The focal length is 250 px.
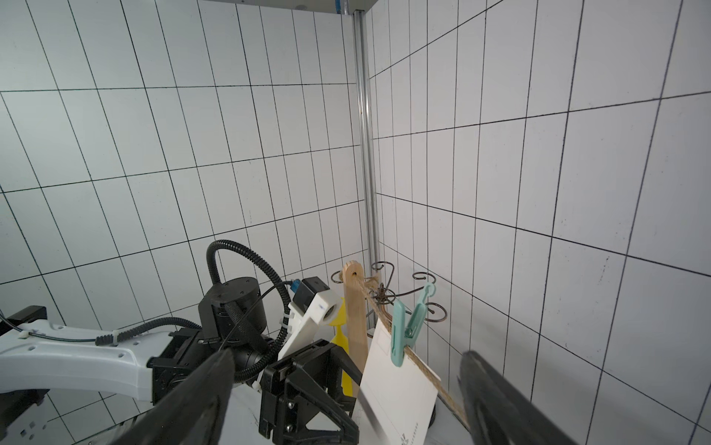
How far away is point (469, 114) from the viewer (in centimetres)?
45.8

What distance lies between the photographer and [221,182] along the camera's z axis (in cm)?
65.2

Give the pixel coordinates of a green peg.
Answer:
[408,331]

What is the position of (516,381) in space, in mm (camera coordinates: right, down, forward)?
(323, 280, 470)

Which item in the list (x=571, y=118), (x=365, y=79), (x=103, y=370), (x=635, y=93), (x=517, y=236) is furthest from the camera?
(x=365, y=79)

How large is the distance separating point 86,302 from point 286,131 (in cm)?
61.3

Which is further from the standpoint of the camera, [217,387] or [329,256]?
[329,256]

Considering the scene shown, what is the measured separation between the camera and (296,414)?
243 mm

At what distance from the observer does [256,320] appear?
1.011ft

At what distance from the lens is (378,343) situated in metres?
0.267

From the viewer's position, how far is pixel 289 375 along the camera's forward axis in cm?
24.9

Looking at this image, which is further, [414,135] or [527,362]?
[414,135]

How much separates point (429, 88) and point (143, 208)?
0.706 metres

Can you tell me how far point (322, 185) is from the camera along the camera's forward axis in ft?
2.547

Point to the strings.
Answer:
(427,369)

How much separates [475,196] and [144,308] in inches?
32.18

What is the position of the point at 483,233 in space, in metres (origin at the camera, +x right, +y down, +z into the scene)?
(0.264, 0.019, 0.476)

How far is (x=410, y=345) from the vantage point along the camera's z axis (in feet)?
0.756

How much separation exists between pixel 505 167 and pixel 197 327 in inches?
21.01
